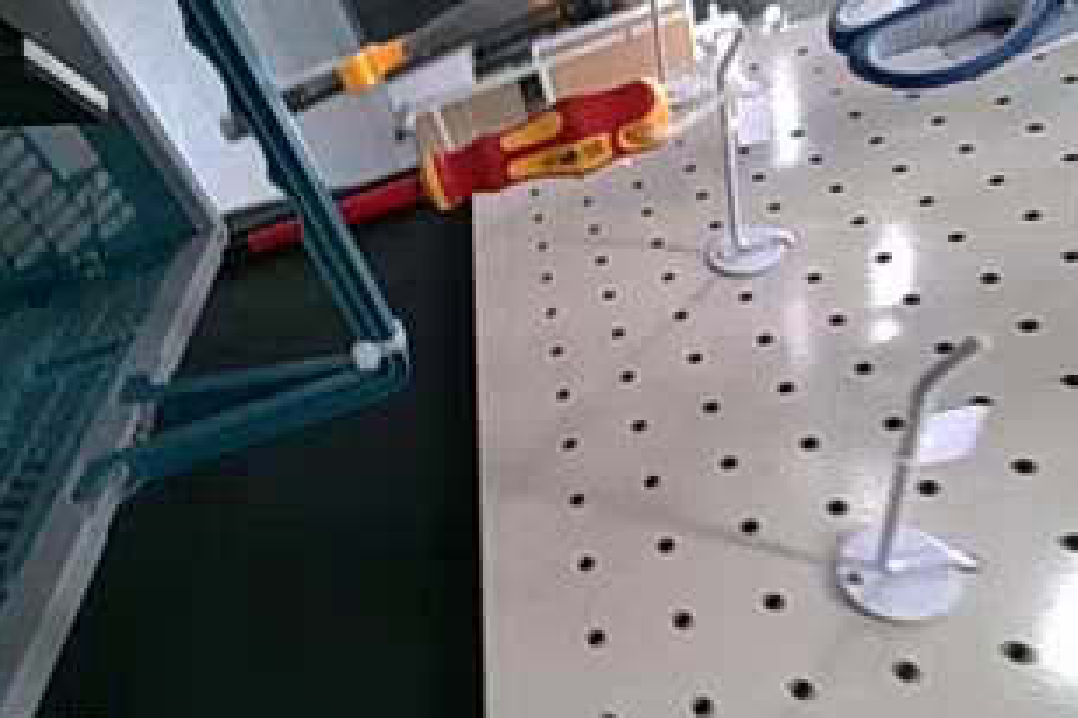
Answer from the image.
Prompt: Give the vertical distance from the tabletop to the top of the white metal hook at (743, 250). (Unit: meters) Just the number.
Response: 0.103

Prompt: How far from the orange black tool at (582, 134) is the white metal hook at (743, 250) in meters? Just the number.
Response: 0.105

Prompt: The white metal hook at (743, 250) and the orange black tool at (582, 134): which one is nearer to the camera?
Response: orange black tool

